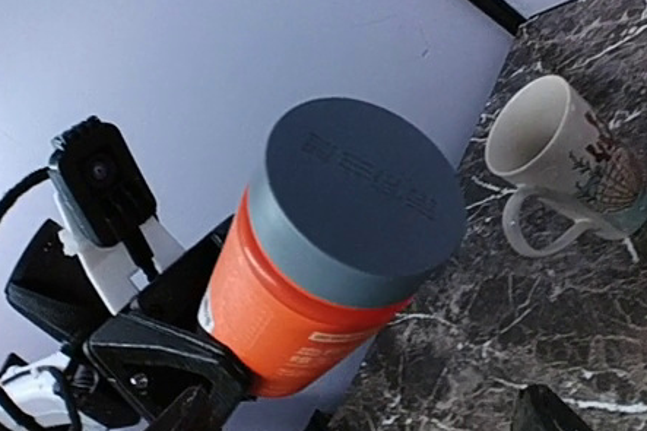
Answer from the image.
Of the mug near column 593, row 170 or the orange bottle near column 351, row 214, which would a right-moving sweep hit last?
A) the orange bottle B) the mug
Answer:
B
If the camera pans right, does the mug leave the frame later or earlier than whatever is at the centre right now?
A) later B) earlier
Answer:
A
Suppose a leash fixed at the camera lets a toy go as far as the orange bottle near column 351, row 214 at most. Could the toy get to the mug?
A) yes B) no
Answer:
B
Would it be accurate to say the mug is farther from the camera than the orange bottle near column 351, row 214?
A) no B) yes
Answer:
B
